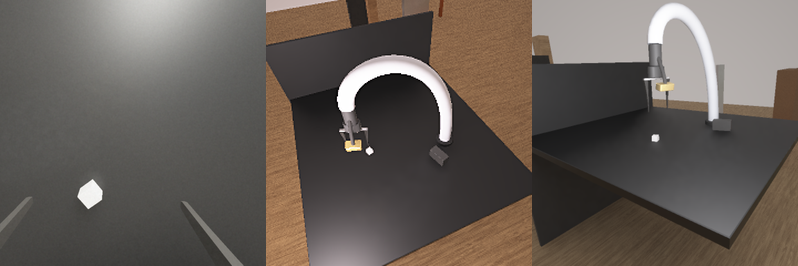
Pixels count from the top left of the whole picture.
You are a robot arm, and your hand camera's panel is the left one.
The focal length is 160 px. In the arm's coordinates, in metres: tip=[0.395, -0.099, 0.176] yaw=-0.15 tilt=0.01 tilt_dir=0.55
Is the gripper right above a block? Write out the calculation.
Block: pixel (90, 194)
Going straight down, the gripper lands at: (108, 140)
Gap right in the image ≈ -0.021 m
Gap up in the image ≈ -0.072 m
Image right, in the arm's axes = (cos(yaw), sin(yaw)) = (cos(-0.15), sin(-0.15)) = (0.989, -0.149)
Image up, in the arm's axes = (-sin(yaw), cos(yaw)) = (0.149, 0.989)
Move = gap right × image right + gap up × image up = -0.021 × (0.989, -0.149) + (-0.072) × (0.149, 0.989) = (-0.031, -0.068) m
Goal = tip + move = (0.395, -0.099) + (-0.031, -0.068) = (0.364, -0.167) m
Length of the move = √((-0.031)² + (-0.068)²) = 0.075 m
Lined up (within 0.02 m)? 0.075 ≥ 0.02, so no
